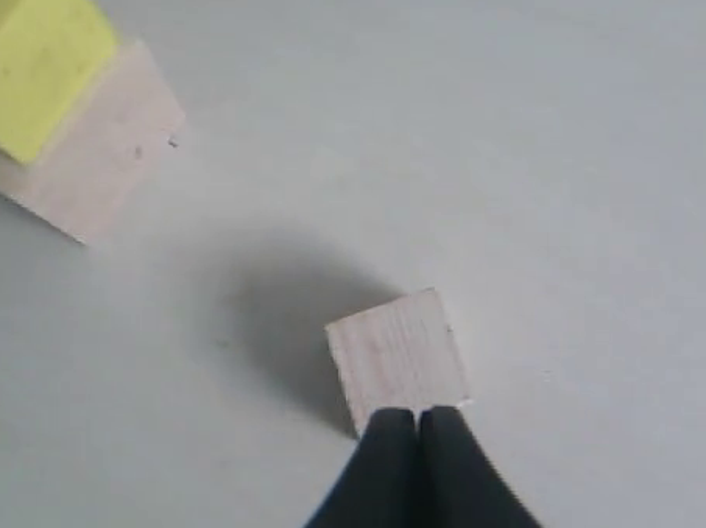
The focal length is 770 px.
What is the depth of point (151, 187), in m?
0.38
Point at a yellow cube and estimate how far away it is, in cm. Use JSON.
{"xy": [13, 39], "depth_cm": 24.9}
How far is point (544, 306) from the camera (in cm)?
36.9
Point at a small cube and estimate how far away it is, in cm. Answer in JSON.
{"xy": [395, 351], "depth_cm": 31.2}
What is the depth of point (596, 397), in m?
0.36
